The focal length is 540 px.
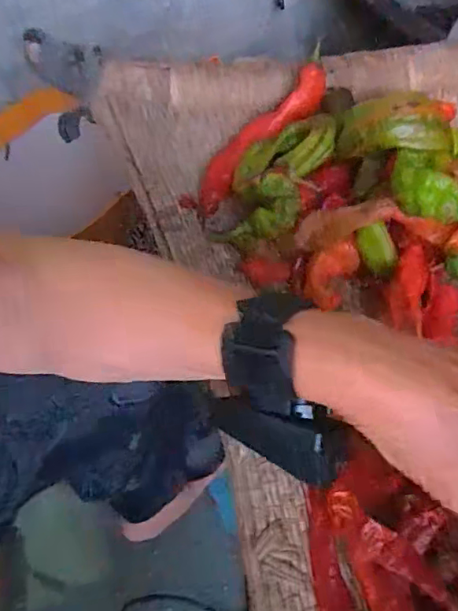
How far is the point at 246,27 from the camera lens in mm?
868

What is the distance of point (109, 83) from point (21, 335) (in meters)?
0.245

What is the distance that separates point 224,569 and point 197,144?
507mm

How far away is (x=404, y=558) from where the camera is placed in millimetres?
277

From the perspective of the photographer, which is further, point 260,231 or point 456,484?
point 260,231

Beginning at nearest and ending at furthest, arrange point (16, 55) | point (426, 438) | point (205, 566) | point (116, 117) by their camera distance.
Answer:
point (426, 438) → point (116, 117) → point (205, 566) → point (16, 55)

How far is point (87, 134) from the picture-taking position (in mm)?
686

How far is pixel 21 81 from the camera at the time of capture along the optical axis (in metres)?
0.760

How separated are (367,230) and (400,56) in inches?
6.83

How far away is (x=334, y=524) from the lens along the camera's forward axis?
29.7 centimetres

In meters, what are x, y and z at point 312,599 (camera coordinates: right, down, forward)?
(0.042, 0.148, 0.277)

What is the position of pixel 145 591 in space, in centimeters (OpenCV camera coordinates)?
(-10.2, 34.6, 66.1)

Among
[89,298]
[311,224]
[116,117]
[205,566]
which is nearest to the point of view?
[89,298]

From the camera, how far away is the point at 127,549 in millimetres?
674

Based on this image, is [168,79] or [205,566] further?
[205,566]

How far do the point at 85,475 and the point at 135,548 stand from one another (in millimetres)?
325

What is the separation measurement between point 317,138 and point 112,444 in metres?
0.260

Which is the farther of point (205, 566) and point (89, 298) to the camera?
point (205, 566)

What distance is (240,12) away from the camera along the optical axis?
2.792 ft

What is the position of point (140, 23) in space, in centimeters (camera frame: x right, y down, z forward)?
(-13.5, -43.1, 80.5)

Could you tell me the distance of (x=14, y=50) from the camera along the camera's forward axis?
735 mm

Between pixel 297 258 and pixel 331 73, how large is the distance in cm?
17.5

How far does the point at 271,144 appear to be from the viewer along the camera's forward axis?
41.3cm
